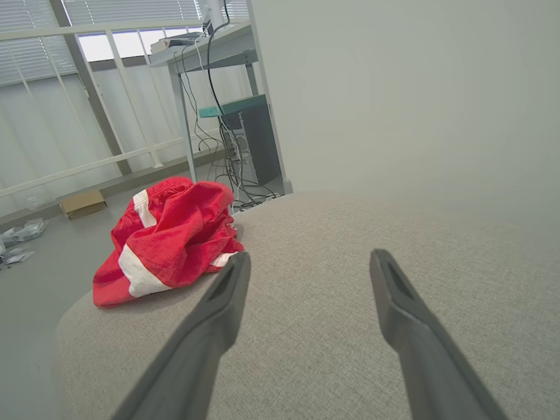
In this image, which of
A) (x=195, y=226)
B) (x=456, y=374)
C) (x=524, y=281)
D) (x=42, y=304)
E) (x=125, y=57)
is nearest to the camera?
(x=456, y=374)

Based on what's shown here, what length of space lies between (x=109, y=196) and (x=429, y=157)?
260.6 centimetres

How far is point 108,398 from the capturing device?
249mm

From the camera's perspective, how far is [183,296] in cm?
34.2

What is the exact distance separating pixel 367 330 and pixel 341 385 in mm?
50

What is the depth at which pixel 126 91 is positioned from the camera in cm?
233.8

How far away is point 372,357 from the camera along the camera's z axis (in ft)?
0.667

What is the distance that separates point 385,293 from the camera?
0.268 feet

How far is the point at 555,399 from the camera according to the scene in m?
0.145

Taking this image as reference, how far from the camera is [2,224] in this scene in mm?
2268

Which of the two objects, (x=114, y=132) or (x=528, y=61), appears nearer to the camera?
(x=528, y=61)

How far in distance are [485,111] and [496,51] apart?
0.101 m

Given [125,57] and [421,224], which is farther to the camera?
[125,57]

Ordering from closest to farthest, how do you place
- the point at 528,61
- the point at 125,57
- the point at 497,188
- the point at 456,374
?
the point at 456,374 → the point at 528,61 → the point at 497,188 → the point at 125,57

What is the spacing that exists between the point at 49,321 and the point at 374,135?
1.547 m

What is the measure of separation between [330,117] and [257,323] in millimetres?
711

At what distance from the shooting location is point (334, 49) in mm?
764

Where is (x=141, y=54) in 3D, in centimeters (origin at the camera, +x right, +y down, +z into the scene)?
(-101.0, -113.4, 234.3)

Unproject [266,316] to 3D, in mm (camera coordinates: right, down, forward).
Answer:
(-13, 99, 273)

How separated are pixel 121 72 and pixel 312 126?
1.969 m

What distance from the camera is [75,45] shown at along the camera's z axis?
2.191 m

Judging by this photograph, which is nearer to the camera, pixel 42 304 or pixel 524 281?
pixel 524 281

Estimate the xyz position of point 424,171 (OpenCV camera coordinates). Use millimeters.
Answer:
(344, -92, 692)
